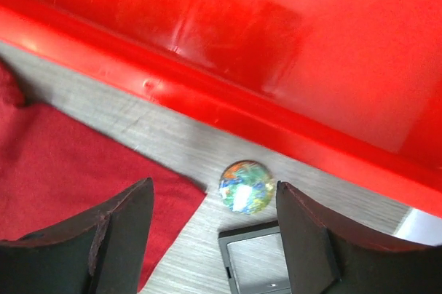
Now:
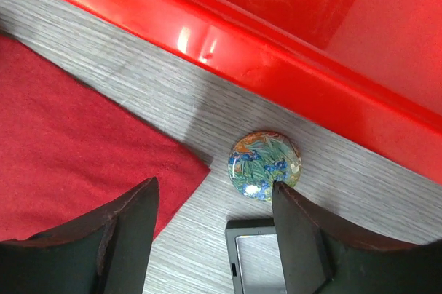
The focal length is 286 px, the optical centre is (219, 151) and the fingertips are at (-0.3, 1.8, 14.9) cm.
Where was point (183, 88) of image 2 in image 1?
[183, 134]
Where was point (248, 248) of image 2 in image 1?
[239, 255]
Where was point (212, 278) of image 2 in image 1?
[212, 286]
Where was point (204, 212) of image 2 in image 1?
[202, 229]
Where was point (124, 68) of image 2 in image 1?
[138, 122]
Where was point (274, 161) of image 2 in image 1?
[253, 183]
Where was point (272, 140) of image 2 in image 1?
[251, 168]
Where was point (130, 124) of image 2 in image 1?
[142, 164]
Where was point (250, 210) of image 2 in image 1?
[239, 223]
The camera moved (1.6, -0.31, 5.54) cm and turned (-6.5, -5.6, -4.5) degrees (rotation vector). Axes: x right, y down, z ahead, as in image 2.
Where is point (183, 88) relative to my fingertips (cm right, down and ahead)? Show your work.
Match in image 1: (183, 134)
Lens distortion: small
Corrected for the turn = (183, 134) rotated by (6.5, 5.6, 4.5) degrees = (214, 100)
Disparity in x = 214 - 183 = 31 px
Pixels from centre = 214 - 219 = -5 px
Depth = (focal length × move right - pixels from centre × move ahead) / disparity = (286 × 1.6 - (-5) × 5.54) / 31 = (457.6 - (-27.7)) / 31 = 485.3 / 31 = 15.7 cm
Right of the camera = (x - centre x) × depth / focal length = (183 - 219) × 15.7 / 286 = -2.0 cm
Down from the camera = (y - centre y) × depth / focal length = (88 - 151) × 15.7 / 286 = -3.5 cm
Offset = (right, down, depth) - fingertips = (-2.0, -3.5, 15.7) - (-0.3, 1.8, 14.9) = (-1.7, -5.3, 0.8) cm
Between the fingers? no
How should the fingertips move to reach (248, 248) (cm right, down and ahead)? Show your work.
Match in image 1: (239, 255)
Lens distortion: small
Corrected for the turn = (239, 255) rotated by (6.5, 5.6, 4.5) degrees = (259, 223)
Disparity in y = 223 - 248 = -25 px
Pixels from centre = 223 - 151 = 72 px
Depth = (focal length × move down - pixels from centre × move ahead) / disparity = (286 × (-0.31) - 72 × 5.54) / (-25) = (-88.66 - 398.88) / (-25) = -487.54 / (-25) = 19.5 cm
Right of the camera = (x - centre x) × depth / focal length = (248 - 219) × 19.5 / 286 = 2.0 cm
Down from the camera = (y - centre y) × depth / focal length = (248 - 151) × 19.5 / 286 = 6.6 cm
Offset = (right, down, depth) - fingertips = (2.0, 6.6, 19.5) - (-0.3, 1.8, 14.9) = (2.3, 4.8, 4.6) cm
Between the fingers? no
